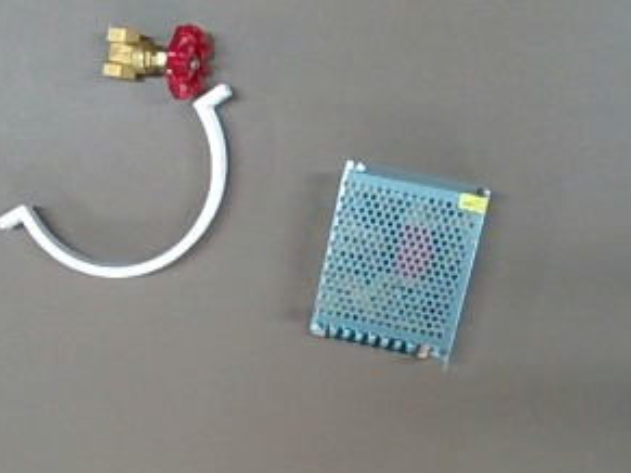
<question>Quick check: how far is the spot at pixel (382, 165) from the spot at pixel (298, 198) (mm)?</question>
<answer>around 66 mm</answer>
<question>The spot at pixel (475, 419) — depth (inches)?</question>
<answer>around 25.3 in</answer>
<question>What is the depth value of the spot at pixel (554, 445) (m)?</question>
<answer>around 0.644 m</answer>
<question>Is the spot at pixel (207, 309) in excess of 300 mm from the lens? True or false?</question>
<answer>true</answer>
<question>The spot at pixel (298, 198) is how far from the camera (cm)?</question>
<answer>around 62.6 cm</answer>
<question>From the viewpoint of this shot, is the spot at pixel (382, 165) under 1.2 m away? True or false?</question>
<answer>true</answer>
